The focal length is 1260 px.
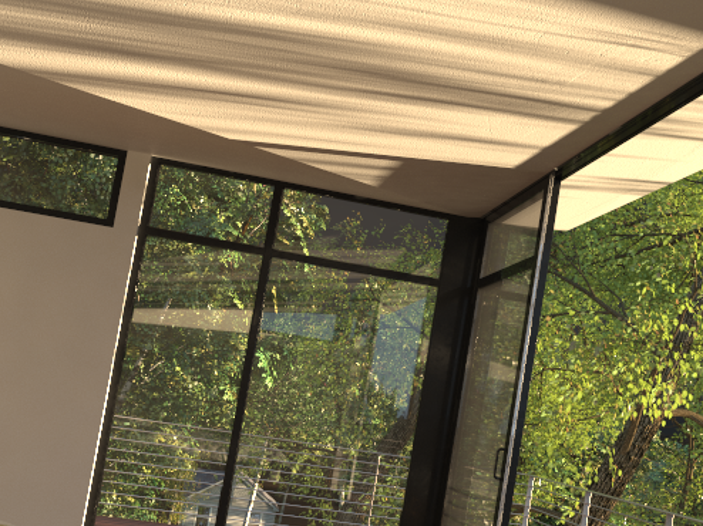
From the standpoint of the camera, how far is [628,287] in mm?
16743

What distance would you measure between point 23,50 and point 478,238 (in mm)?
4457

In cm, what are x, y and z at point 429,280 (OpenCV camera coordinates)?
(52, 12, 849)

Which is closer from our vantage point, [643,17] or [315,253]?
[643,17]

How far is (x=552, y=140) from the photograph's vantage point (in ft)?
19.1

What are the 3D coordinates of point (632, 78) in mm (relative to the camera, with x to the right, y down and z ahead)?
(1044, -692, 4631)

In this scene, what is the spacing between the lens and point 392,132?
228 inches

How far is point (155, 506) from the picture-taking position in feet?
26.8

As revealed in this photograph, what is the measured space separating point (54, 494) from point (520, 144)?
3852 millimetres

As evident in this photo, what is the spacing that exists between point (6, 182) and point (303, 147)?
9.16ft

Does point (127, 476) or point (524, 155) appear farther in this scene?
point (127, 476)

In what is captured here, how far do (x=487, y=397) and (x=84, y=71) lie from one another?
11.0ft

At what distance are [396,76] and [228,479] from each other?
4.18 metres

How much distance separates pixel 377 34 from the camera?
4.20m

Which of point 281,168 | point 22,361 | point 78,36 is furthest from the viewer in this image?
point 22,361

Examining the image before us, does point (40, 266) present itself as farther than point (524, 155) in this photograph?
Yes

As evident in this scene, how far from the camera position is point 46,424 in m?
8.07

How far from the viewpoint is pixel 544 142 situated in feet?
19.4

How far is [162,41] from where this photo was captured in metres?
4.40

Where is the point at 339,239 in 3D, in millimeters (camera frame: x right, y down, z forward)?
(-71, -153, 8467)

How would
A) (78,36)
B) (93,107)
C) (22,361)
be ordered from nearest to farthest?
(78,36), (93,107), (22,361)

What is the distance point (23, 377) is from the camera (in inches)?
318

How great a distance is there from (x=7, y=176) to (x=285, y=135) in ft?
9.68
